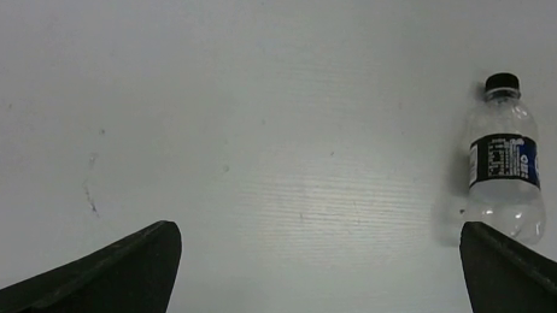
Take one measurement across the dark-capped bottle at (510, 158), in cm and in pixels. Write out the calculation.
True size ≈ 5.2 cm
Endpoints: (470, 158), (537, 158)
Apparent size = 537 − 470 = 67 px
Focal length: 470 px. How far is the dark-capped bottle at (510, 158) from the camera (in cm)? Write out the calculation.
Distance from the camera = focal length × true size / apparent size = 470 × 5.2 / 67 = 36.5 cm
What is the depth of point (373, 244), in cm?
38.1
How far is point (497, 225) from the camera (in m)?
0.37
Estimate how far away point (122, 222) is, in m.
0.33
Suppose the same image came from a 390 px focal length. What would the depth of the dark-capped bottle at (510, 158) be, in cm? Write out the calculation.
Distance from the camera = focal length × true size / apparent size = 390 × 5.2 / 67 = 30.3 cm
